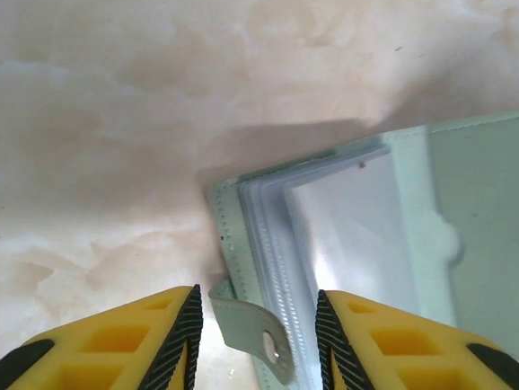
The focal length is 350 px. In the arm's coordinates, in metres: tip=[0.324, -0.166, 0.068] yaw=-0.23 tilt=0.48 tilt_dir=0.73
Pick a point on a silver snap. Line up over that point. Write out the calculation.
Silver snap: pixel (269, 347)
Going straight down, the gripper lands at: (222, 251)
Error right in the image ~ 0.010 m
Error up in the image ~ -0.026 m
Image right, in the arm's axes = (cos(yaw), sin(yaw)) = (cos(-0.23), sin(-0.23)) = (0.974, -0.228)
Image up, in the arm's axes = (-sin(yaw), cos(yaw)) = (0.228, 0.974)
Move = error right * image right + error up * image up = 0.010 * (0.974, -0.228) + (-0.026) * (0.228, 0.974) = (0.004, -0.028) m
Target = tip + move = (0.324, -0.166) + (0.004, -0.028) = (0.328, -0.194) m
Length of the move = sqrt(0.004**2 + (-0.028)**2) = 0.028 m
Lined up already (within 0.02 m)? 0.028 >= 0.02, so no
